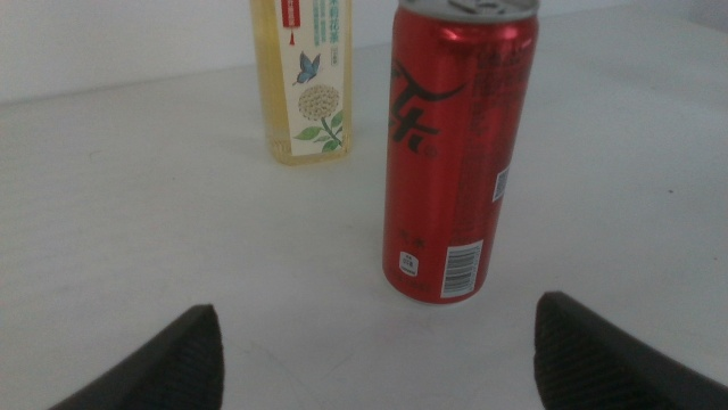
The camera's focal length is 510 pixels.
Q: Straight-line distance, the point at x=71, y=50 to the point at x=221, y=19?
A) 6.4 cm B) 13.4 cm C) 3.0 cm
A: B
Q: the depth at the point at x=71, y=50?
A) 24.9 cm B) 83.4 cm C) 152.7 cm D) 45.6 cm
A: D
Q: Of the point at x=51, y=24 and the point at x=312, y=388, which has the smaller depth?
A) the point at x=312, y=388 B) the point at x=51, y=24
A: A
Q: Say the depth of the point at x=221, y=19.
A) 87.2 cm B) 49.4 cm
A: B
